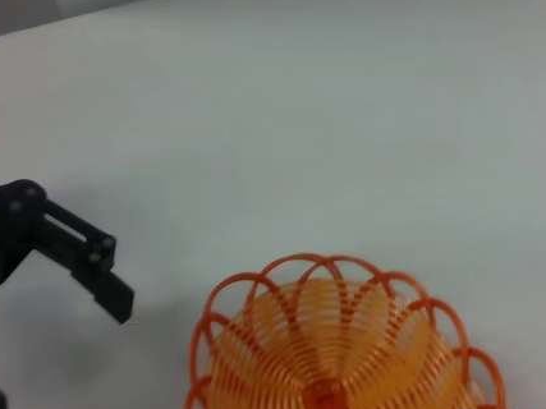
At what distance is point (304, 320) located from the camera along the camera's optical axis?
1.234 ft

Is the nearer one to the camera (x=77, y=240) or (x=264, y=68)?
(x=77, y=240)

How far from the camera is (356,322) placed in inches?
14.64

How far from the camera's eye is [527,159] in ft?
1.587

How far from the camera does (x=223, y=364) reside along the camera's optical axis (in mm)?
349

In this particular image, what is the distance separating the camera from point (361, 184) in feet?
1.598

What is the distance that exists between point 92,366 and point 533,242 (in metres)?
0.248

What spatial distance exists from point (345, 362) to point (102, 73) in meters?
0.375

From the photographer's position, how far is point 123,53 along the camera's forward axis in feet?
2.179

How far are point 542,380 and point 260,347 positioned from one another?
13.3 cm

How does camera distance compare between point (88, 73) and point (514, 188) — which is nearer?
point (514, 188)

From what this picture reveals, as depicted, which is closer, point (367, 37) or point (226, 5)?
point (367, 37)

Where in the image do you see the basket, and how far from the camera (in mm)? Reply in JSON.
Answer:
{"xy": [330, 405], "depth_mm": 351}

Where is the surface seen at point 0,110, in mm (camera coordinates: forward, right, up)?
(617, -211, 73)

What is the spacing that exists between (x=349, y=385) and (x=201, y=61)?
356 mm

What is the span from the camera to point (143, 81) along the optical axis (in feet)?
2.049

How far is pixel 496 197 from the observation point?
1.510ft

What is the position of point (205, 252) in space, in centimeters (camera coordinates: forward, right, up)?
(46.0, -4.0, -2.8)
